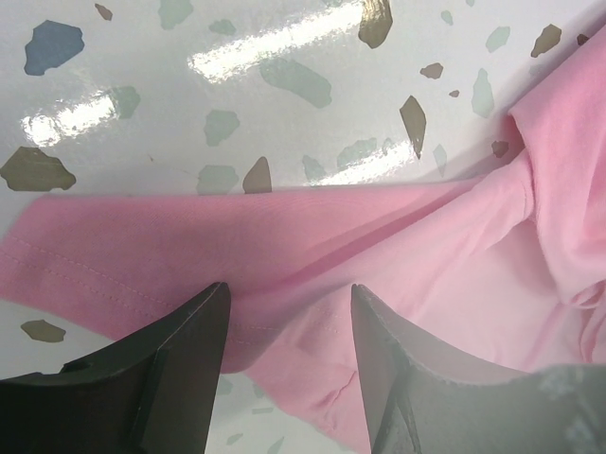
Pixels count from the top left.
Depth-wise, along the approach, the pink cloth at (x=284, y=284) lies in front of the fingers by 0.008 m.
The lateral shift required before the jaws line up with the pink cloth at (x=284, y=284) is 0.002 m to the left.
